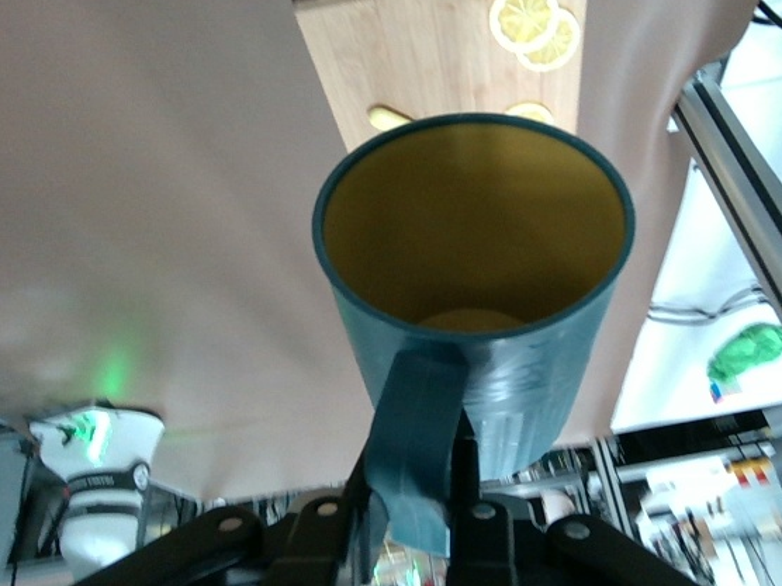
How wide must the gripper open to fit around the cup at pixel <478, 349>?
Approx. 6.6 cm.

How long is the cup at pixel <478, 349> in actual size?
Approx. 11.1 cm.

